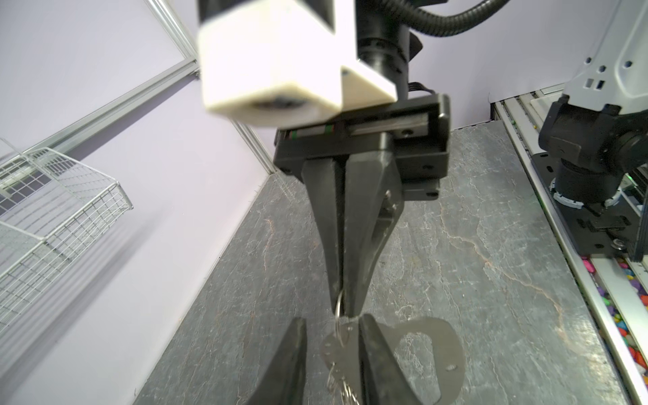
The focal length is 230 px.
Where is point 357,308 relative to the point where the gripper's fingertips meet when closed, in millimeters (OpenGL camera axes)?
(16, -2, -24)

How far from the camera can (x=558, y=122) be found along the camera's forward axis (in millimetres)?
286

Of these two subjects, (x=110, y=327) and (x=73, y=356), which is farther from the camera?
(x=110, y=327)

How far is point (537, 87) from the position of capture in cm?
53.5

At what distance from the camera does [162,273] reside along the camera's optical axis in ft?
1.779

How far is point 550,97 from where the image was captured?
50.1 centimetres

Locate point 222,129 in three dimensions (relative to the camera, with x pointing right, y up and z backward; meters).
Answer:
(-0.344, 0.215, -0.742)

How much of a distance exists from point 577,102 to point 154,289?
79.5 centimetres

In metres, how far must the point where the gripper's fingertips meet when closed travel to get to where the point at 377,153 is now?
0.079

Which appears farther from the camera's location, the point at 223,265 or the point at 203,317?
the point at 223,265

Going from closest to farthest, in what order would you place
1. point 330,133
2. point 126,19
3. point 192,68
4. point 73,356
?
point 330,133 → point 73,356 → point 126,19 → point 192,68

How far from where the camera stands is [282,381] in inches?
2.45

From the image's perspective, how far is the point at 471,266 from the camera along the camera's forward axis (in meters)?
0.342

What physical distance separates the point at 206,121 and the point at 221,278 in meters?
0.438

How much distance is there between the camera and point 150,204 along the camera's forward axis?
54.2 centimetres

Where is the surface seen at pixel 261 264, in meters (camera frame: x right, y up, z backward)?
(-0.158, -0.144, -0.542)

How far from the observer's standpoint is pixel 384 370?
6.6cm

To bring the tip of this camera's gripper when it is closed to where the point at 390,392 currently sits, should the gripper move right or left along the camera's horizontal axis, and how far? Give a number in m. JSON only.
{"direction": "right", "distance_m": 0.017}

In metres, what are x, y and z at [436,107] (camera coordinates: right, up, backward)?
(0.053, 0.042, -0.111)

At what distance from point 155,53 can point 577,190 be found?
89.3 centimetres

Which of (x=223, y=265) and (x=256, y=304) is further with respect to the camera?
(x=223, y=265)

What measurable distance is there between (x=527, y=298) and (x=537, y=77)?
501 mm

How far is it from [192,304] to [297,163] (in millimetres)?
577

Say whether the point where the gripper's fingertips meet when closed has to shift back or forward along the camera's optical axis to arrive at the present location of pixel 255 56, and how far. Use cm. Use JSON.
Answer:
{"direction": "back", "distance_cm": 4.3}

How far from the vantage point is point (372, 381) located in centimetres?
6.7

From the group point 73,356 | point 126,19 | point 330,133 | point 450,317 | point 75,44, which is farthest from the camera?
point 126,19

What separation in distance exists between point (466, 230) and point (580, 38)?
0.463 m
